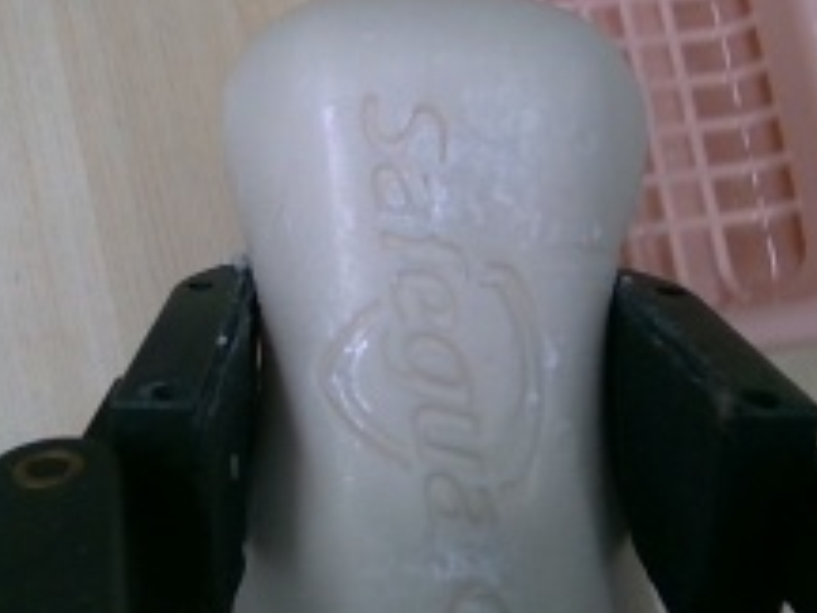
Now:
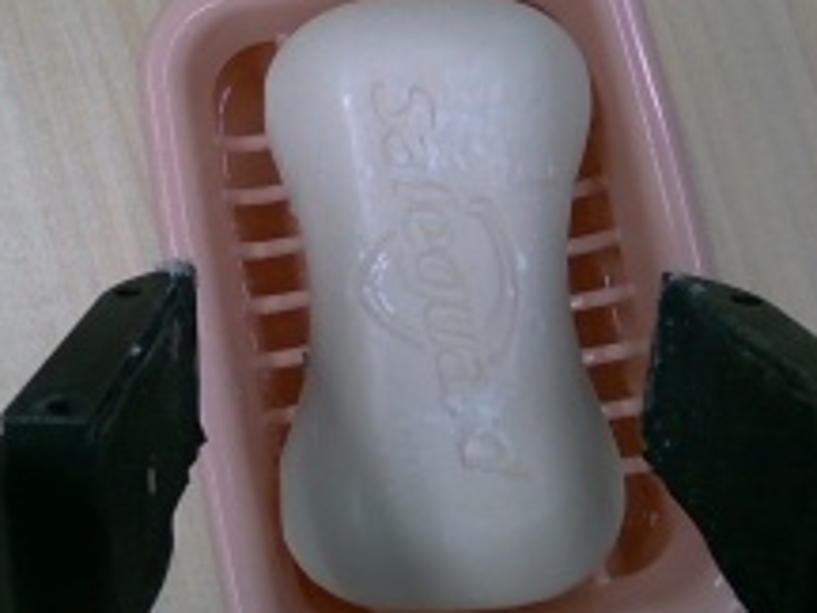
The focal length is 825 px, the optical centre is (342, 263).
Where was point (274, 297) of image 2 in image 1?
hidden
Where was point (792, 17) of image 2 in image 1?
out of view
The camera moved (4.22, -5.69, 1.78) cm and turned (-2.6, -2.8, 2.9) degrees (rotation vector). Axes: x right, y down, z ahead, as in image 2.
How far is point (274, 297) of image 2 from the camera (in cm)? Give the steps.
Match in image 1: hidden, so can't triangulate
Estimated depth ≈ 13.8 cm
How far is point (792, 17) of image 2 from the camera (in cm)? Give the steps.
Match in image 1: out of view, so can't triangulate
Estimated depth ≈ 17.0 cm
